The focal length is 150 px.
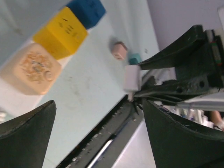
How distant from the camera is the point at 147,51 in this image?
0.663 meters

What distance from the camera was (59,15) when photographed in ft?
0.748

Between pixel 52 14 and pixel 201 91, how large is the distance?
310 millimetres

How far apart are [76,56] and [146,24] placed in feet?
1.442

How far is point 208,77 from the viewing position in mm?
188

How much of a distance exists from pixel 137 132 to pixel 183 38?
1.367 feet

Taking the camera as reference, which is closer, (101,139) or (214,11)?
(101,139)

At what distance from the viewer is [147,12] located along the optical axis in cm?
68.4

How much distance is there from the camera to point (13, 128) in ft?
0.247

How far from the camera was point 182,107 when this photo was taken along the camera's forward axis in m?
0.891

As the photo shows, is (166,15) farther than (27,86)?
Yes

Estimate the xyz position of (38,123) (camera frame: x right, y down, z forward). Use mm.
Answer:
(-52, 28, 102)

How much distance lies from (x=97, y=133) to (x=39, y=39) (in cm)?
27.2

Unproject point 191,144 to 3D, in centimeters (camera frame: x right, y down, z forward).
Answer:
(3.7, 2.8, 7.2)

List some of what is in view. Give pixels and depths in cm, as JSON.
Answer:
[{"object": "peach adapter", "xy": [34, 68], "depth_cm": 19.2}]

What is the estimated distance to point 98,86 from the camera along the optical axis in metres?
0.415

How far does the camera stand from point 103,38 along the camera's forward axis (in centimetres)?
44.1

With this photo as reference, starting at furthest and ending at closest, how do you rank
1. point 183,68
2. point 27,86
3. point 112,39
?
point 112,39 → point 183,68 → point 27,86
